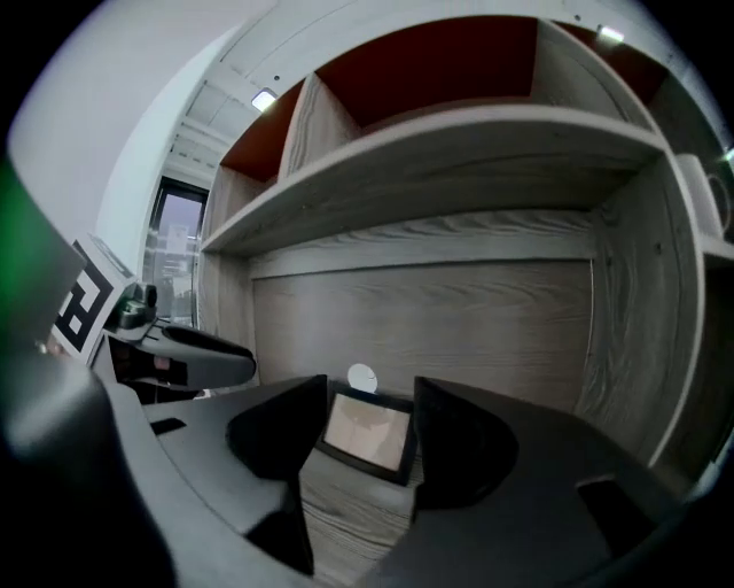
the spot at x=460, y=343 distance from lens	0.187 m
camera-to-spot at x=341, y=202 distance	0.157 m
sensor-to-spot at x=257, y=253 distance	0.333 m
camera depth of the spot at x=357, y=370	0.252 m
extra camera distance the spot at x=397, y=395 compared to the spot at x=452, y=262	0.032 m
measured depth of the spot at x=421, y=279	0.209 m
